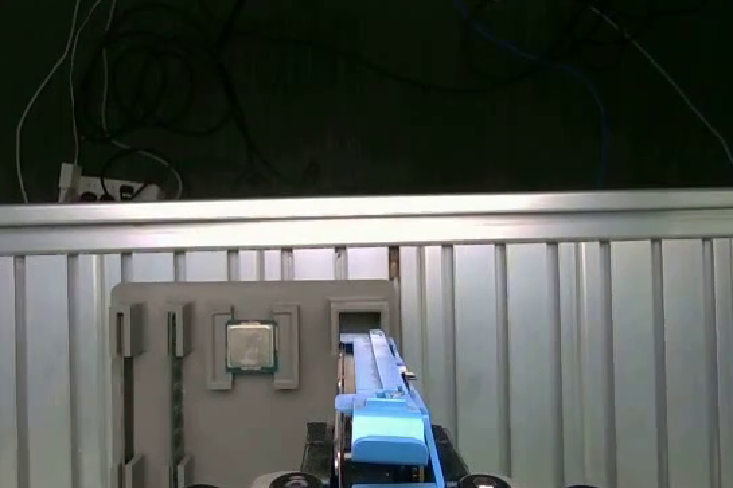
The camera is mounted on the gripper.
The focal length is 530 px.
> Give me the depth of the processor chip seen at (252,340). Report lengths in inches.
14.7 inches
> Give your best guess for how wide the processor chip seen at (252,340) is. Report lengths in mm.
33 millimeters
